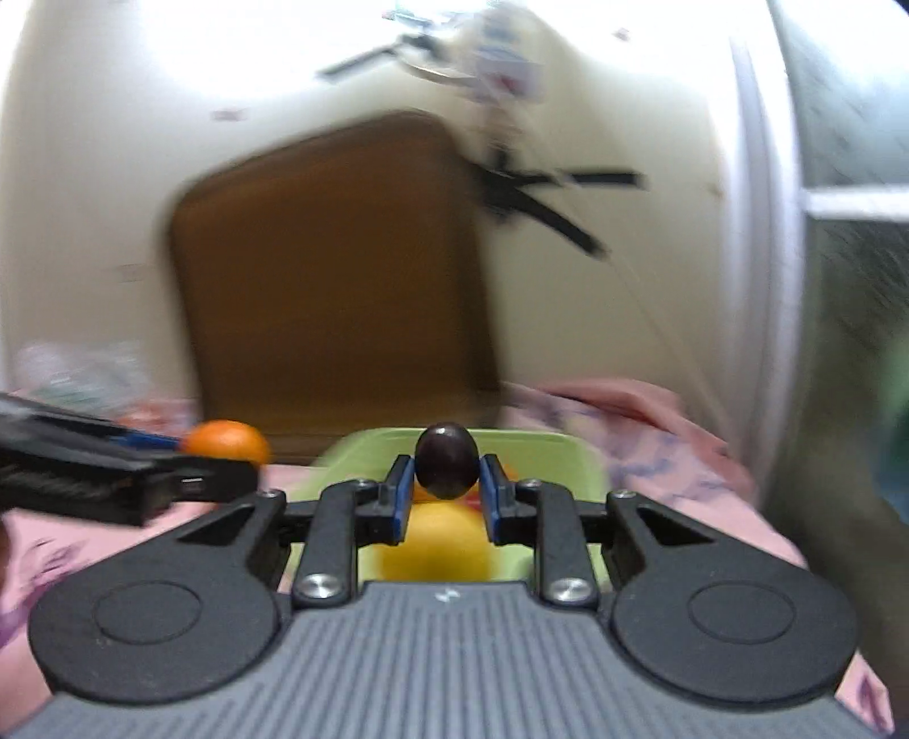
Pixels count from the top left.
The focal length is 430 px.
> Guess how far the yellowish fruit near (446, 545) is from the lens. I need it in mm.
178 mm
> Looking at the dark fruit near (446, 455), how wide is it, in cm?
2.1 cm
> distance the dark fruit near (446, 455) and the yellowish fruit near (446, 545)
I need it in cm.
6.6 cm
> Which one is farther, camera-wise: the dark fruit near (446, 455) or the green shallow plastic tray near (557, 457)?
the green shallow plastic tray
